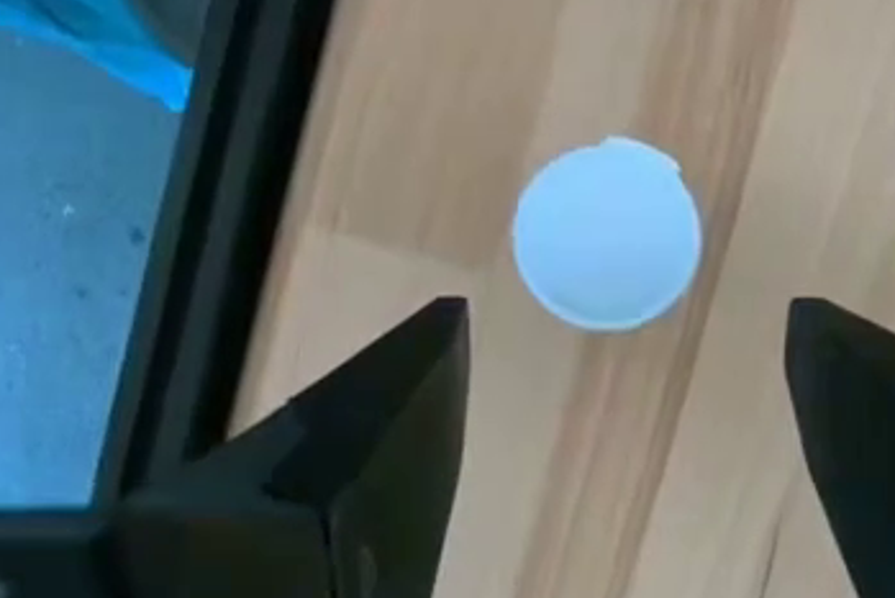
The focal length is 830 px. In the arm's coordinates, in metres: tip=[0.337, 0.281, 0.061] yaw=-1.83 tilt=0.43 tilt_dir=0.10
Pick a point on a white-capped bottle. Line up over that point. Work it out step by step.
White-capped bottle: pixel (611, 237)
Spot straight below the gripper: (638, 336)
Error right in the picture ≈ -0.005 m
Error up in the picture ≈ 0.013 m
Picture right, in the arm's axes = (cos(yaw), sin(yaw)) = (cos(-1.83), sin(-1.83)) = (-0.256, -0.967)
Picture up, in the arm's axes = (-sin(yaw), cos(yaw)) = (0.967, -0.256)
Move = error right · picture right + error up · picture up = -0.005 · (-0.256, -0.967) + 0.013 · (0.967, -0.256) = (0.014, 0.002) m
Goal = tip + move = (0.337, 0.281) + (0.014, 0.002) = (0.351, 0.283) m
Distance to move = √(0.014² + 0.002²) = 0.014 m
Lined up to begin with (within 0.02 m)? 0.014 < 0.02, so yes
